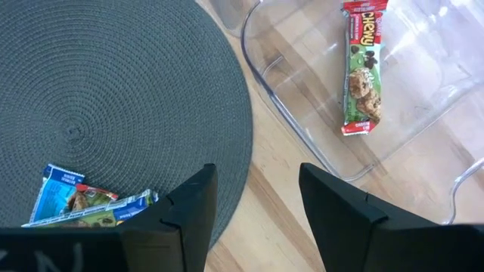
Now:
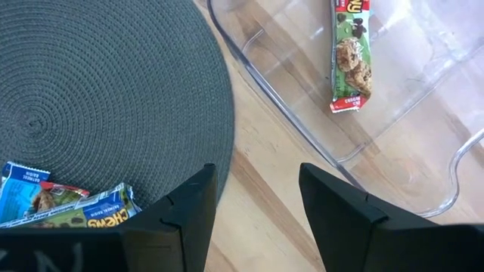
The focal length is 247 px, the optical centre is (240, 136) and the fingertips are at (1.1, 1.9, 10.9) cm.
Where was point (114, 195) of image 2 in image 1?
[141, 200]
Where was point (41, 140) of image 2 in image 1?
[78, 146]
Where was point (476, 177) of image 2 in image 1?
[477, 203]
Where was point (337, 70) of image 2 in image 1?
[349, 97]
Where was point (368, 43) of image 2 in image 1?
[379, 73]
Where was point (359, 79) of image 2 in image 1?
[369, 106]
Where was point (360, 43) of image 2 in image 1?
[371, 73]
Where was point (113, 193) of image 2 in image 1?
[140, 198]
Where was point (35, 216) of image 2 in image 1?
[71, 215]
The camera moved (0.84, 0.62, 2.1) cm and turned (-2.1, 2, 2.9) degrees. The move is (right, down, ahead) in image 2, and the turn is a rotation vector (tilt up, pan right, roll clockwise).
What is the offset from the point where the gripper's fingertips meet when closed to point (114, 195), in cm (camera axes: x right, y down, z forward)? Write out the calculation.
Match in image 1: (141, 200)
Lens distortion: small
With the camera's turn undone = (141, 200) rotated by (2.1, -2, -2.9) degrees = (135, 196)
Shift in x = 135 - 114 = 21 px
Pixels from centre = 135 - 240 = -105 px
Depth = (focal length * move right - pixels from centre * move ahead) / shift = (247 * 0.84 - (-105) * 2.1) / 21 = (207.48 - (-220.5)) / 21 = 427.98 / 21 = 20.4 cm
Right of the camera ≈ -10.6 cm
Down from the camera ≈ 4.9 cm
Offset = (right, down, depth) - fingertips = (-10.6, 4.9, 20.4) - (1.1, 1.9, 10.9) = (-11.7, 3.0, 9.5) cm
Between the fingers? no
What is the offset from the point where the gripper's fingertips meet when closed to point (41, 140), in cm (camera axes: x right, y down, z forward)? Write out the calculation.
Match in image 1: (78, 146)
Lens distortion: small
With the camera's turn undone = (78, 146) rotated by (2.1, -2, -2.9) degrees = (66, 146)
Shift in x = 66 - 41 = 25 px
Pixels from centre = 66 - 240 = -174 px
Depth = (focal length * move right - pixels from centre * move ahead) / shift = (247 * 0.84 - (-174) * 2.1) / 25 = (207.48 - (-365.4)) / 25 = 572.88 / 25 = 22.9 cm
Right of the camera ≈ -18.8 cm
Down from the camera ≈ 0.4 cm
Offset = (right, down, depth) - fingertips = (-18.8, 0.4, 22.9) - (1.1, 1.9, 10.9) = (-19.9, -1.5, 12.0) cm
Between the fingers? no
